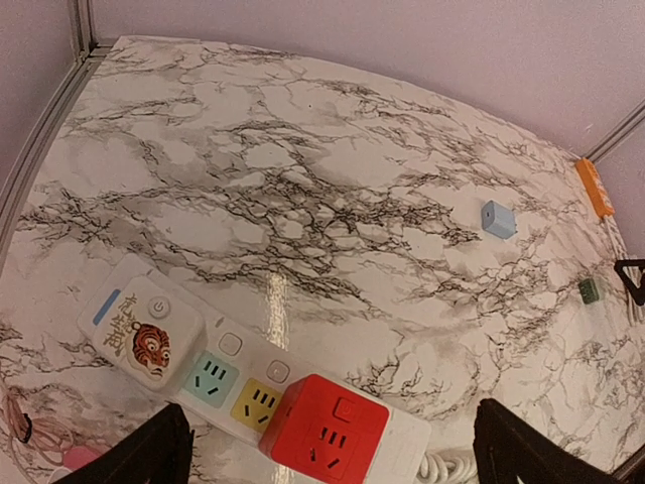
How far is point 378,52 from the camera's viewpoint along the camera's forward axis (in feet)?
1.706

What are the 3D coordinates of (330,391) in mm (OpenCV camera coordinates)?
(1, 86, 193)

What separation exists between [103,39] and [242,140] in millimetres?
359

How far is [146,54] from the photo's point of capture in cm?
40.0

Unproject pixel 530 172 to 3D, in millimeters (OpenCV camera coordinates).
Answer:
(388, -146, 567)

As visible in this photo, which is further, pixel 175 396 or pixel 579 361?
pixel 579 361

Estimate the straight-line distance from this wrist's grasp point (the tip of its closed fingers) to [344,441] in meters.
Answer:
0.106

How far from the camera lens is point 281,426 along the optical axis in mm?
181

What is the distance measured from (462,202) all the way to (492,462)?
1.365 feet

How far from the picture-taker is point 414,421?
0.257 metres

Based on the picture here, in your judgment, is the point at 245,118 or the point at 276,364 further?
the point at 245,118

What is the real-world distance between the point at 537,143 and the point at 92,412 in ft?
2.880

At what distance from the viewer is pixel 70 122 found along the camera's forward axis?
0.312 meters

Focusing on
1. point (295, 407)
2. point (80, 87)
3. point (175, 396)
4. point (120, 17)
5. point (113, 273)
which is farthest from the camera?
point (120, 17)

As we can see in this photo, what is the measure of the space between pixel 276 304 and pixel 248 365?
7.2cm

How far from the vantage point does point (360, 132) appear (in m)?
0.446

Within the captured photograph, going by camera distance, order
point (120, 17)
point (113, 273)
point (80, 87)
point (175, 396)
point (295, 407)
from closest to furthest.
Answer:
point (295, 407) → point (175, 396) → point (113, 273) → point (80, 87) → point (120, 17)

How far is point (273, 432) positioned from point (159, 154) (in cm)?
30.0

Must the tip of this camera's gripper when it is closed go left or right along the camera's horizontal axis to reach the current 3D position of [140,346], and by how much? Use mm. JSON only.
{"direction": "left", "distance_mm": 108}

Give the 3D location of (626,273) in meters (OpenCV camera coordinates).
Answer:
(0.443, 0.037, 0.373)

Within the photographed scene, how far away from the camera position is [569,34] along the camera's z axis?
45.0 cm

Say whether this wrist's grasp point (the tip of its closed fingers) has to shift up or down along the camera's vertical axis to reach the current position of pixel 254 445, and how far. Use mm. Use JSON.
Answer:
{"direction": "down", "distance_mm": 89}

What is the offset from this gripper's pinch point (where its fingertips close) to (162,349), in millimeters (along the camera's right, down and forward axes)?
(-95, 4, 80)

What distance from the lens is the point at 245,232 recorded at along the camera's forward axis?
1.063 ft

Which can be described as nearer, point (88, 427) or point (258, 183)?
point (88, 427)

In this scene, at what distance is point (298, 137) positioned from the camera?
1.329ft

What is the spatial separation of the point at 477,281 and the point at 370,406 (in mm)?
257
